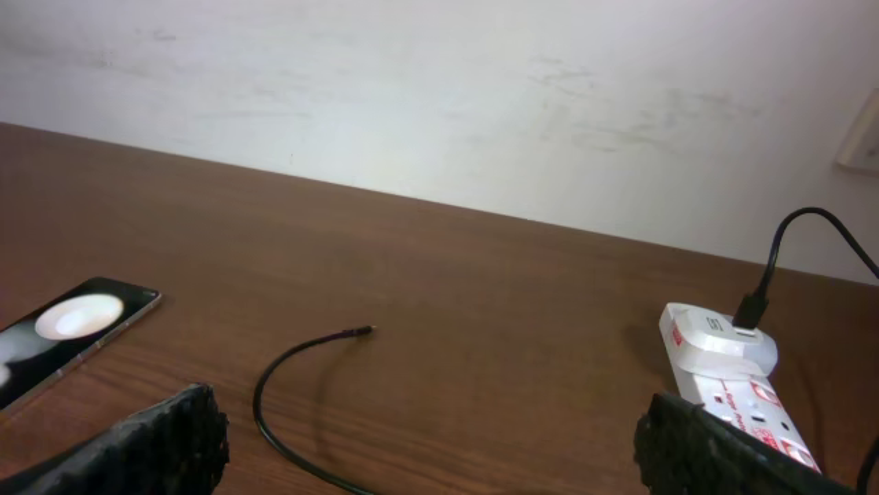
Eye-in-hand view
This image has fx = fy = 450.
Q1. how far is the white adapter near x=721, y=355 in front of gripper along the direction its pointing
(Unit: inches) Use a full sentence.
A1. The white adapter near x=721, y=355 lies ahead of the gripper tips, along the gripper axis, by 7.6 in.

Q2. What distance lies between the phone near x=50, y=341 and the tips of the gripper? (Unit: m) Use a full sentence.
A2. From the fingertips, the distance to the phone near x=50, y=341 comes to 0.365 m.

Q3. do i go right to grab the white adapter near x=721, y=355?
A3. Yes

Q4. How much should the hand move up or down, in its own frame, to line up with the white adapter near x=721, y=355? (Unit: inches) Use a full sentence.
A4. For the arm to point straight at the white adapter near x=721, y=355, its up/down shift in the gripper's frame is 5.4 in down.

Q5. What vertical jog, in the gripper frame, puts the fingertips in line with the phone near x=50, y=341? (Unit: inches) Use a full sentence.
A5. For the arm to point straight at the phone near x=50, y=341, its up/down shift in gripper coordinates is 5.0 in down.

